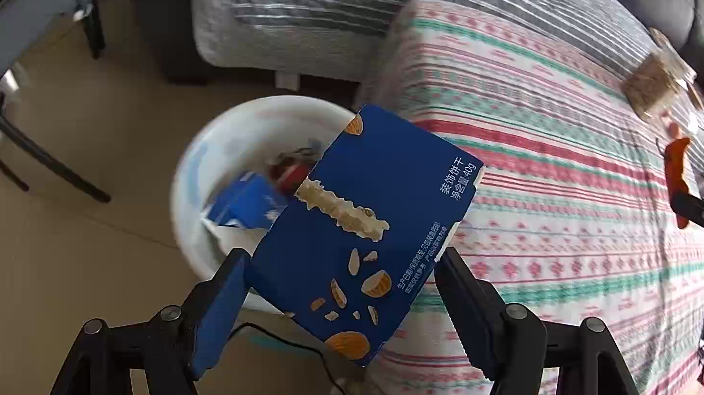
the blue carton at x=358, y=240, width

Around 5.8 cm.

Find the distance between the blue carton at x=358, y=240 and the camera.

Around 10.5 cm.

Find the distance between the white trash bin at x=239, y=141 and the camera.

Around 27.8 cm.

